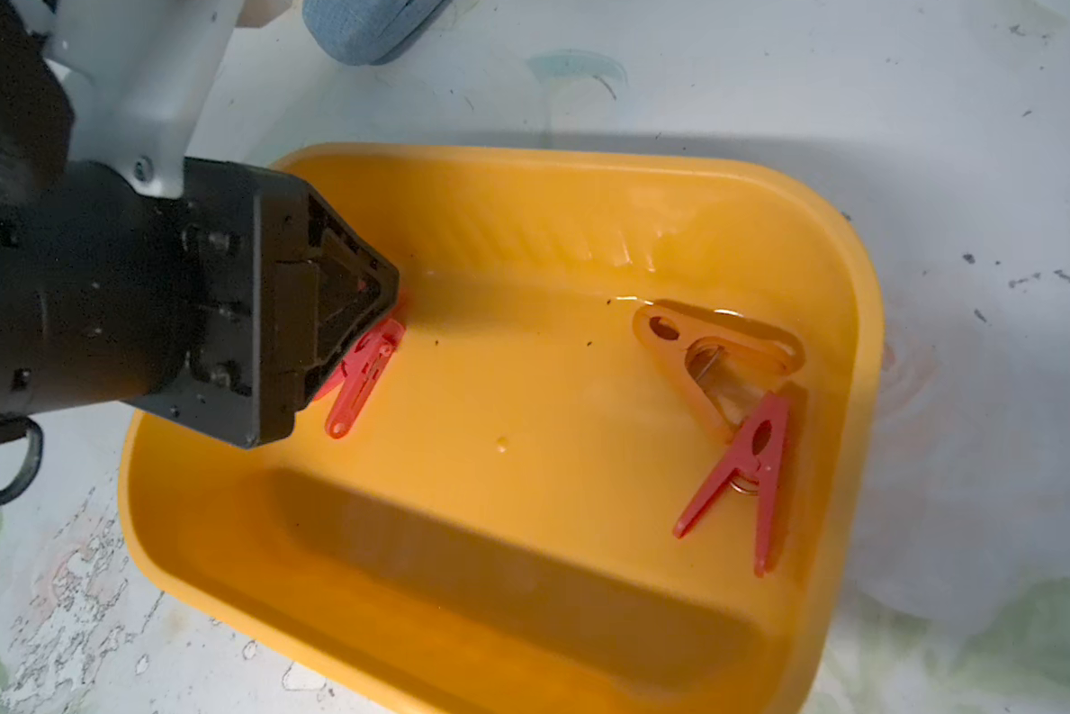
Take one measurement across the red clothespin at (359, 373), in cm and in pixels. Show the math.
Physical span ≈ 5.8 cm
Endpoints: (326, 432), (392, 316)
Span in the image = √((392 - 326)² + (432 - 316)²) = 133 px
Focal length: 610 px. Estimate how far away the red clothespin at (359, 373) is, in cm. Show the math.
Depth = focal length × physical span / span in the image = 610 × 5.8 / 133 = 26.6 cm
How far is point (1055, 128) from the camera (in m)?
0.212
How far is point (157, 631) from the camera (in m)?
0.291
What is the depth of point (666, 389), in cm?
23.3
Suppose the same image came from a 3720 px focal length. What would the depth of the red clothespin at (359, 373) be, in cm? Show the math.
Depth = focal length × physical span / span in the image = 3720 × 5.8 / 133 = 162.2 cm
